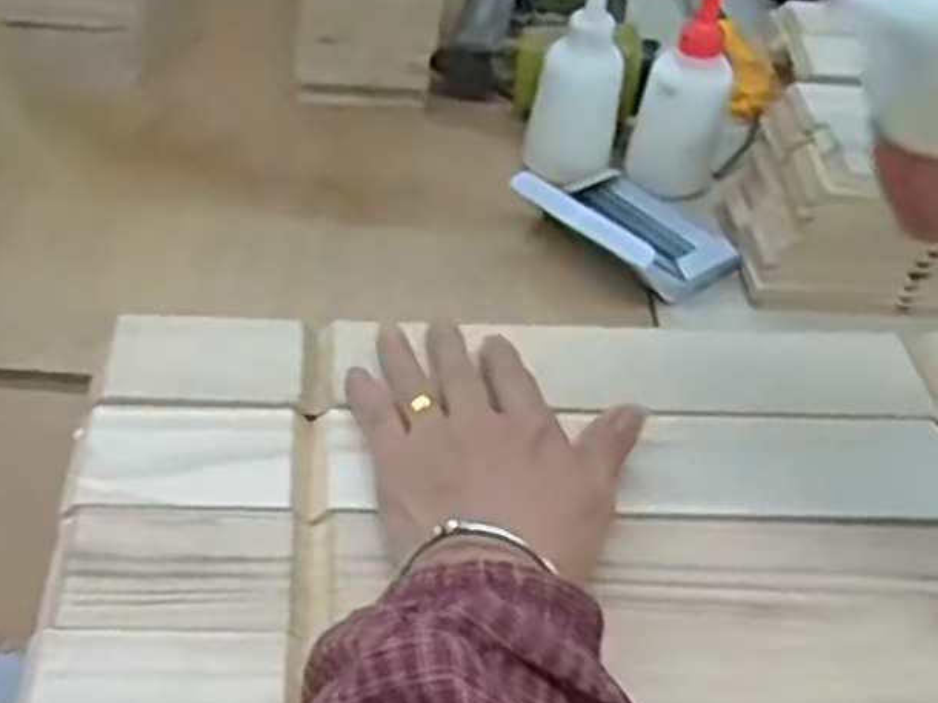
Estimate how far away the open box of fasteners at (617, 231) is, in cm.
72.8
